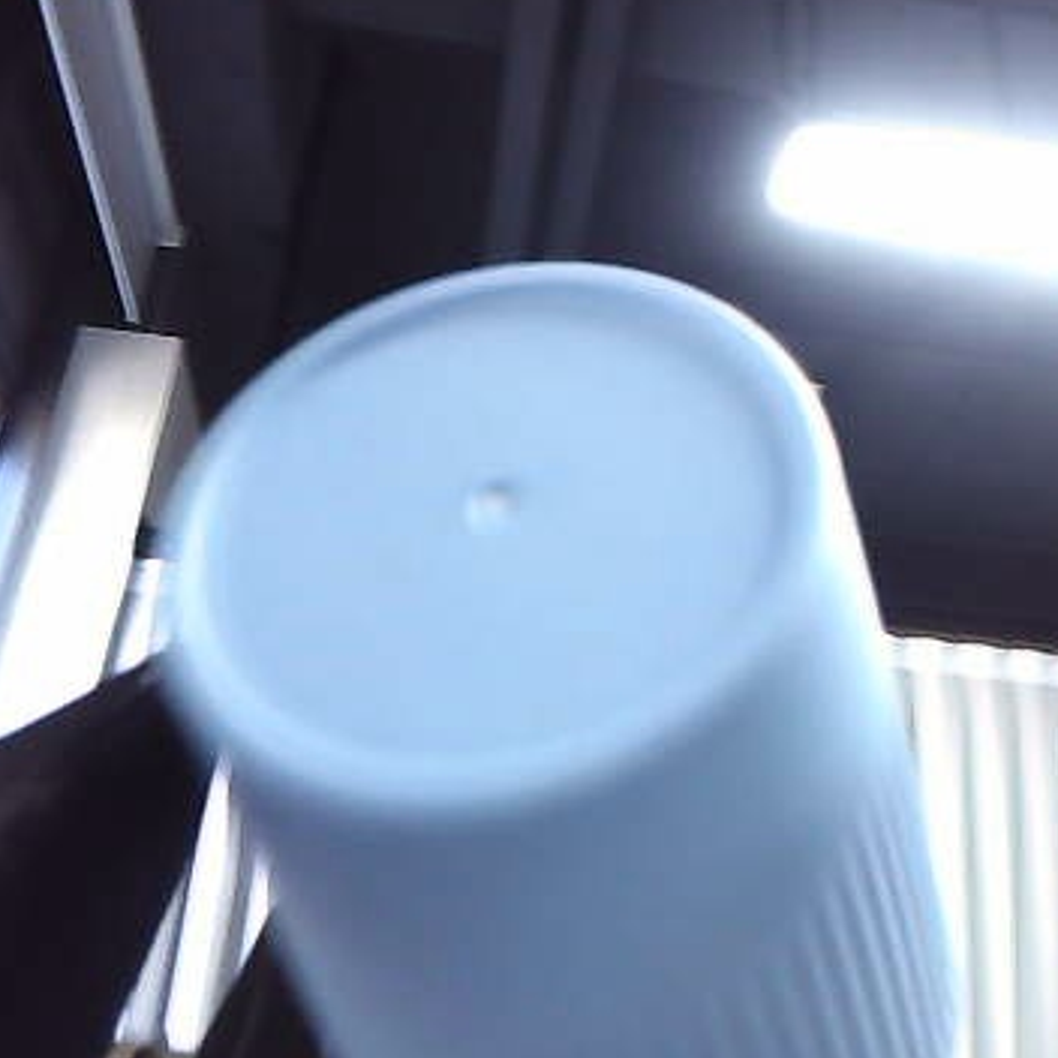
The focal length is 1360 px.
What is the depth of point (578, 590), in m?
0.097
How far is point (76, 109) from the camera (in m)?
2.484
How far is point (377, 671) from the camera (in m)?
0.094
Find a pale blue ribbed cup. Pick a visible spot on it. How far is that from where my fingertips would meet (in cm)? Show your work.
Where the fingertips would meet: at (686, 668), depth ≈ 13.3 cm
Pale blue ribbed cup: at (548, 659), depth ≈ 9.3 cm
Forward = object depth − fingertip depth = 9.3 − 13.3 = -4.0 cm
Right of the fingertips ≈ -0.9 cm
Down from the fingertips ≈ -0.9 cm
Straight-line distance = √(forward² + right² + down²) = √((-4.0)² + (-0.9)² + (-0.9)²) = 4.2 cm
